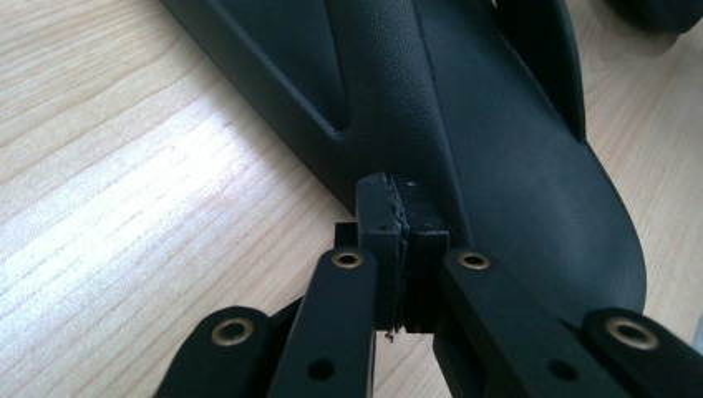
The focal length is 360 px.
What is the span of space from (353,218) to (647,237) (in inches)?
6.41

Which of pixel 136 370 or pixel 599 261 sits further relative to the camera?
pixel 599 261

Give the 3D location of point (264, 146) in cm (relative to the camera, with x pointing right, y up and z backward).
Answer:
(-3.1, 1.9, -12.7)

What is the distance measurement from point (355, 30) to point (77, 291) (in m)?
0.102

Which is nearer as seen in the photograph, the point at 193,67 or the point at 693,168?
the point at 193,67

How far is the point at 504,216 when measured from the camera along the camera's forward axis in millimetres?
116

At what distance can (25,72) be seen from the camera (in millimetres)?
107

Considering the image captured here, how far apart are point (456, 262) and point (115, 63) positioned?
4.81 inches

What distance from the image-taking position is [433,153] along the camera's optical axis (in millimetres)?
85

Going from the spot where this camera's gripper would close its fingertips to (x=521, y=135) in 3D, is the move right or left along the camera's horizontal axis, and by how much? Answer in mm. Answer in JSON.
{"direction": "right", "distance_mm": 66}

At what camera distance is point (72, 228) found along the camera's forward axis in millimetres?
102

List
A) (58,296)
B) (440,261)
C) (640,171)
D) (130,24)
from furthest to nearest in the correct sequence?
(640,171) → (130,24) → (58,296) → (440,261)

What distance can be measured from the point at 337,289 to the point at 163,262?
71 mm

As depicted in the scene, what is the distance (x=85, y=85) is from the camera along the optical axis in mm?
112

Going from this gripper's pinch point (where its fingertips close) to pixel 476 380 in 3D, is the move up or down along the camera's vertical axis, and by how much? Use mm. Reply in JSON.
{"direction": "down", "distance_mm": 29}

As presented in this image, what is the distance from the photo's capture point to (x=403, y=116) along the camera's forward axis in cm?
8.5

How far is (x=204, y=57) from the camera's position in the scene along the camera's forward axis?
0.127m

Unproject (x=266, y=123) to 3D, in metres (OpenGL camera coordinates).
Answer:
(-0.031, 0.027, -0.129)

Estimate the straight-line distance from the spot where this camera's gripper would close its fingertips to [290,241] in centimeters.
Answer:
3.5

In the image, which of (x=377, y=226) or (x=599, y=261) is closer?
(x=377, y=226)

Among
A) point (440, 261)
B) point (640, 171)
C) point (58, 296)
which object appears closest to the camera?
point (440, 261)

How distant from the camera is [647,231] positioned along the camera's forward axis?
187mm

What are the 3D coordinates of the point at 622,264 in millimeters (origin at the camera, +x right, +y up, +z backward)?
(124, -30, -164)

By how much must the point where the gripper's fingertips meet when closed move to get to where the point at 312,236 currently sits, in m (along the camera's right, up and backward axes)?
(-0.023, -0.011, -0.014)

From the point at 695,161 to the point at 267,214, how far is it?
255 mm

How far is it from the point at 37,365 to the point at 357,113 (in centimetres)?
10.5

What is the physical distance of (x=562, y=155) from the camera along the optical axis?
6.58 inches
